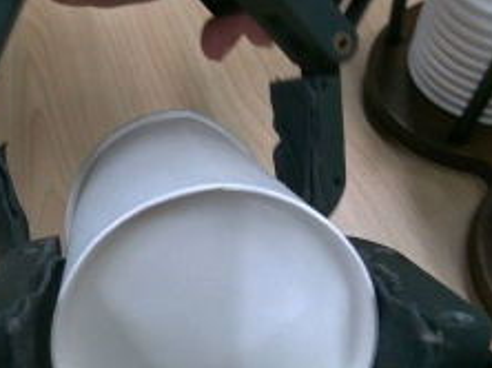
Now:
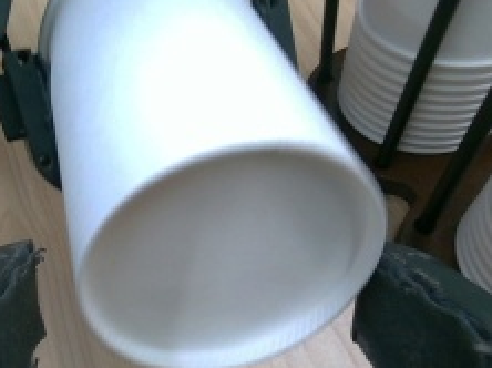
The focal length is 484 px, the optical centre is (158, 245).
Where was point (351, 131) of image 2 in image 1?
[421, 101]
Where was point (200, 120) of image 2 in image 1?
moved
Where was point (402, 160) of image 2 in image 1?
[483, 134]
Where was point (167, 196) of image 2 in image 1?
moved
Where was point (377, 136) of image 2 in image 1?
[456, 107]
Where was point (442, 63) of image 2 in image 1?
out of view
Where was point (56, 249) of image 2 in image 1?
hidden
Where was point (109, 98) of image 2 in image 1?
moved
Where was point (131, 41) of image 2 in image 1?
moved
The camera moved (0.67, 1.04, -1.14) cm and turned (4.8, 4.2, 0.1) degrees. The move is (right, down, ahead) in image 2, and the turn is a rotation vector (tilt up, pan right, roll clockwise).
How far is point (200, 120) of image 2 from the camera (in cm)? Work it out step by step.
Same point in image 1: it moved, so can't triangulate
Depth ≈ 7.4 cm
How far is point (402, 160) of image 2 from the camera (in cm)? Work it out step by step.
Same point in image 1: (483, 134)
Lens distortion: small
With the camera's turn undone = (483, 134) rotated by (-4.8, -4.2, -0.1) degrees = (429, 179)
Disparity in x = 429 - 402 = 27 px
Pixels from centre = 429 - 158 = 271 px
Depth = (focal length × move right - pixels from centre × move ahead) / disparity = (484 × 0.67 - 271 × (-1.14)) / 27 = (324.28 - (-308.94)) / 27 = 633.22 / 27 = 23.5 cm
